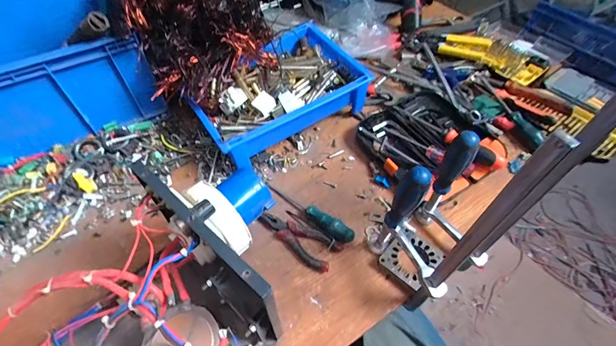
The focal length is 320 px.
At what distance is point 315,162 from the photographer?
1.948 ft

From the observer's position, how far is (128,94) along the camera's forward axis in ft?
1.966

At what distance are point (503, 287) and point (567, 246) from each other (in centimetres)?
29.4

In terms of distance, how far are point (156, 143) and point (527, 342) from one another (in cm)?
116.0

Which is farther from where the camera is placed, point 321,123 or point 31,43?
point 31,43

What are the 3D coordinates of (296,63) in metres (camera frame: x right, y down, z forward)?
(-0.022, -0.220, 0.642)

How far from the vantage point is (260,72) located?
0.621m

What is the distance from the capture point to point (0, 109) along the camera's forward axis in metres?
0.513

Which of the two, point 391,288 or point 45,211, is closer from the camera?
point 391,288

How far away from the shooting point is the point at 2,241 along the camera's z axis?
49.6cm

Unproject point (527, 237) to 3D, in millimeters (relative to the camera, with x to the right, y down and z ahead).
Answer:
(790, 232, 1151)

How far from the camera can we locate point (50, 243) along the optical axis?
504 mm

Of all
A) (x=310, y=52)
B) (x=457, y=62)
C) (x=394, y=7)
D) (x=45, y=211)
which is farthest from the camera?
(x=394, y=7)

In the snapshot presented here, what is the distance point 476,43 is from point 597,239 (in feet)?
3.015

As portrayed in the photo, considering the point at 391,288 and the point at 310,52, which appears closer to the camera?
the point at 391,288

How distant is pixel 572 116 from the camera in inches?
22.23

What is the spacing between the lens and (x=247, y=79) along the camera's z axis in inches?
24.11

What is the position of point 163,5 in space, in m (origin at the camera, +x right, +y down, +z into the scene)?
(-0.229, -0.267, 0.509)

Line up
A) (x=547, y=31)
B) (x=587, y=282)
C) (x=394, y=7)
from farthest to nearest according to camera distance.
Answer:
(x=547, y=31) > (x=587, y=282) > (x=394, y=7)

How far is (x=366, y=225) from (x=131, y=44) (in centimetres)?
49.6

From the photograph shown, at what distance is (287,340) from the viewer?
1.357ft

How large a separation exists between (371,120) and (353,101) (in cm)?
5.2

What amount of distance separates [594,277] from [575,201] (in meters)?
0.332
